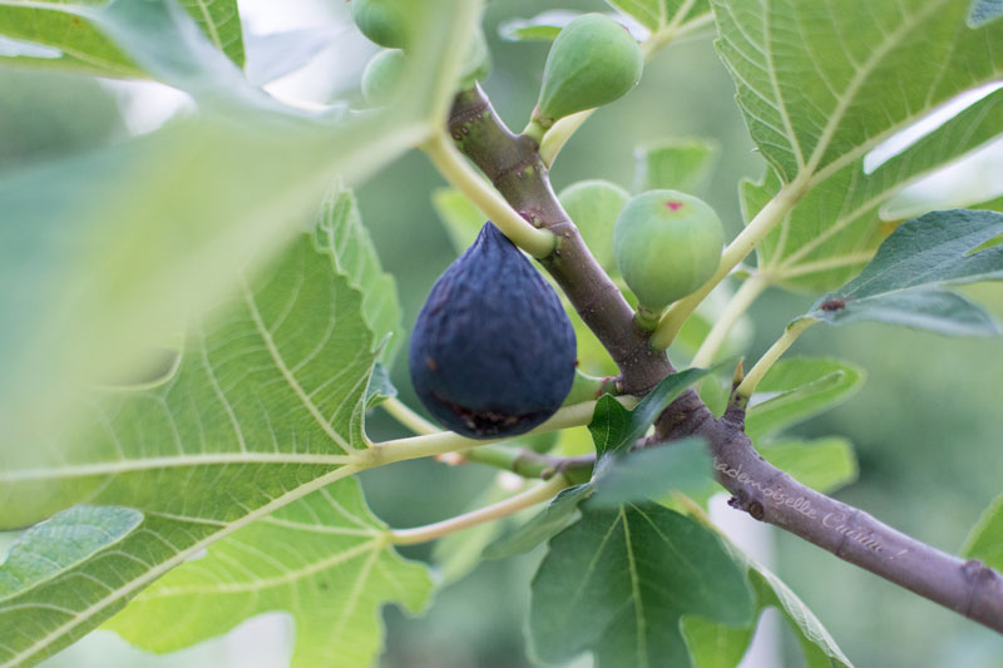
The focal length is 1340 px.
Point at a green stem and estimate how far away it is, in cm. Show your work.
Pixel: (480, 514)
Endpoints: (393, 543), (569, 484)
Size in the image = sqrt((569 - 393)^2 + (543 - 484)^2) = 186 px
Real size ≈ 5.6 cm
Distance from the camera = focal length * real size / size in the image = 1340 * 5.6 / 186 = 40.3 cm
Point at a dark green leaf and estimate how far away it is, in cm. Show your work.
Pixel: (632, 587)
Endpoints: (532, 607), (740, 567)
Size in the image = sqrt((740 - 532)^2 + (607 - 567)^2) = 212 px
Real size ≈ 5.1 cm
Distance from the camera = focal length * real size / size in the image = 1340 * 5.1 / 212 = 32.2 cm
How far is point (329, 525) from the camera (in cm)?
40.7
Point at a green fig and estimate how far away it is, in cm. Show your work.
Pixel: (666, 246)
Endpoints: (646, 310), (683, 194)
Size in the image = sqrt((683 - 646)^2 + (310 - 194)^2) = 122 px
Real size ≈ 2.9 cm
Distance from the camera = focal length * real size / size in the image = 1340 * 2.9 / 122 = 31.9 cm
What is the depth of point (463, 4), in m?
0.247
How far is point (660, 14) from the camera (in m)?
0.397
